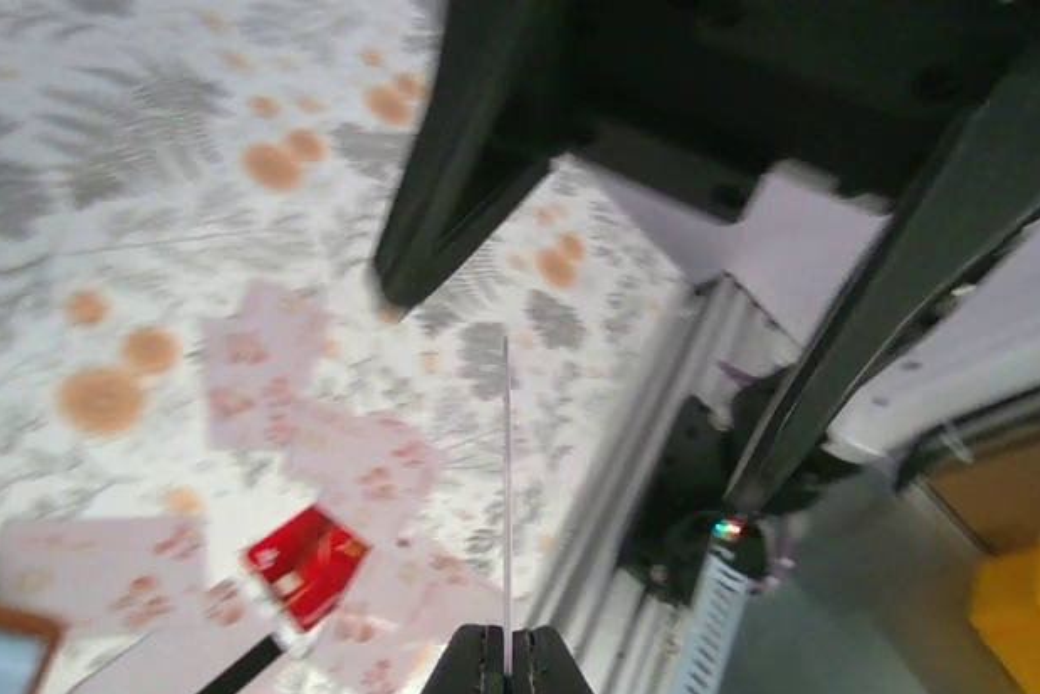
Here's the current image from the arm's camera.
- Which way must the red card at (306,558) move to reach the pale pinkish-white credit card at (108,575), left or right?
- Left
- Quick check: is the red card at (306,558) more than 9 cm wide? (Y/N)
- N
